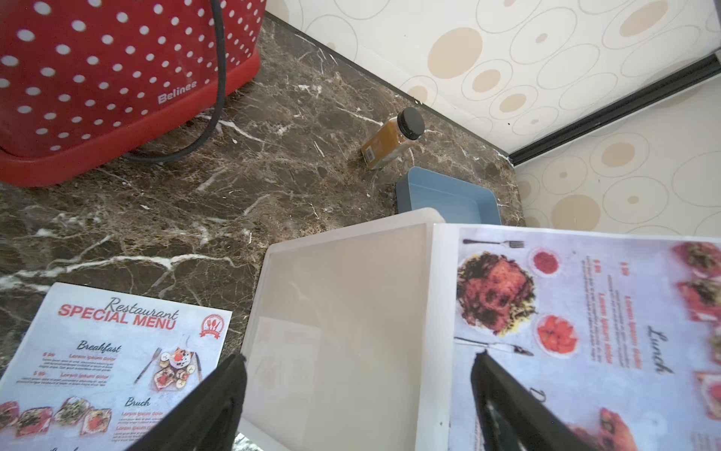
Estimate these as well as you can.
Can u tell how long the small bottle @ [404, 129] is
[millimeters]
about 108 mm

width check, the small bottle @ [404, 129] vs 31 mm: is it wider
yes

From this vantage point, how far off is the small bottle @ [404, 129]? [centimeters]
about 35.5 cm

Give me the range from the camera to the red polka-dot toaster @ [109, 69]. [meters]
about 0.177 m

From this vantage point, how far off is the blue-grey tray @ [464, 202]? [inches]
about 22.0 in

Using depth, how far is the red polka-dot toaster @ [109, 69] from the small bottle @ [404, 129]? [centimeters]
about 30.0 cm

